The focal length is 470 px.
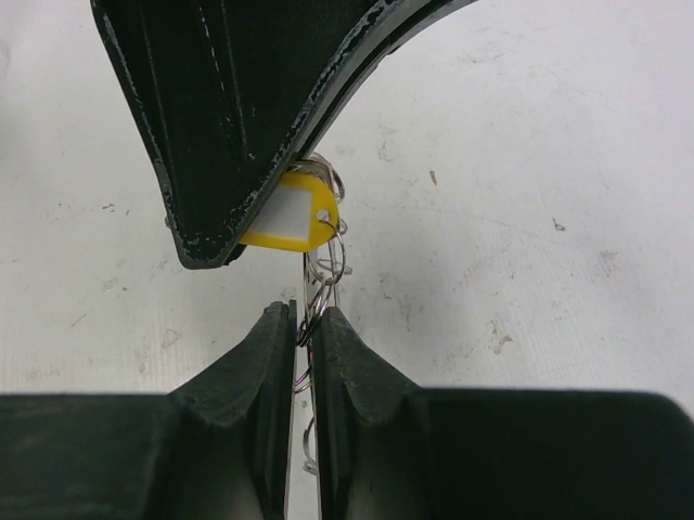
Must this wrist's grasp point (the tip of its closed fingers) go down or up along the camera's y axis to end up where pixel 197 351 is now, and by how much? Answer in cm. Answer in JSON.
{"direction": "down", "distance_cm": 4.0}

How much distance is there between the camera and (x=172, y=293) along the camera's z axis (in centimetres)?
30.5

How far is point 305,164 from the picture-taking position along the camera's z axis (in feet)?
0.418

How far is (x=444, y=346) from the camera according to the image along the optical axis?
0.298 m

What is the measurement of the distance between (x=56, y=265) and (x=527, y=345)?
1.036 ft

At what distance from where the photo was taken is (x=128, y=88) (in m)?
0.109

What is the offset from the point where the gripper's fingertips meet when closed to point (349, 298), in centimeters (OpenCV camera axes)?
(1.5, 0.7, 16.0)

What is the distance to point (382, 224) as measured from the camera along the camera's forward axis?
13.06 inches

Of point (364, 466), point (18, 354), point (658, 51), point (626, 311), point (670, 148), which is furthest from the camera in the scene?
point (658, 51)

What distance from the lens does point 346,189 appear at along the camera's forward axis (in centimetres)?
34.3

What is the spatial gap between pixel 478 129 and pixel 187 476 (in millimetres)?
367

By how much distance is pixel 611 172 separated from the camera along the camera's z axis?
357 mm

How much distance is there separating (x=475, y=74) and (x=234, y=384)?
378mm

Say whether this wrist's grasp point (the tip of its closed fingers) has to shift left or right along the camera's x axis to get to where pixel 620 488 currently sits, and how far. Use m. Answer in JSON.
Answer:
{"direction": "right", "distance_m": 0.031}

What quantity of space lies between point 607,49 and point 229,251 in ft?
1.362

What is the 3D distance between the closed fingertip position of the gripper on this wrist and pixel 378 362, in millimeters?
56

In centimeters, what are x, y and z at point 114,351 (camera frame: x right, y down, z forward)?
(-14.7, 5.8, 28.7)

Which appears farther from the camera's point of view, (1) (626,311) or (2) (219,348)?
(1) (626,311)

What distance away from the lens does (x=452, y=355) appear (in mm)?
296

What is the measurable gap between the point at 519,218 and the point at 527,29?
190mm

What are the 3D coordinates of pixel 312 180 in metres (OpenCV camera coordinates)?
(-0.009, -0.021, 0.126)

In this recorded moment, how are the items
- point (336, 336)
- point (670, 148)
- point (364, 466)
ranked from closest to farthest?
1. point (364, 466)
2. point (336, 336)
3. point (670, 148)

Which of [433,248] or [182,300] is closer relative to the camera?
[182,300]

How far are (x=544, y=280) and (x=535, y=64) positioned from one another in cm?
19.5

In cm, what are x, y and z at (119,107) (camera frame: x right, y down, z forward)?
(-18.5, -12.4, 36.8)

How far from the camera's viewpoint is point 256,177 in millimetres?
120

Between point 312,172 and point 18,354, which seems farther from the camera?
point 18,354
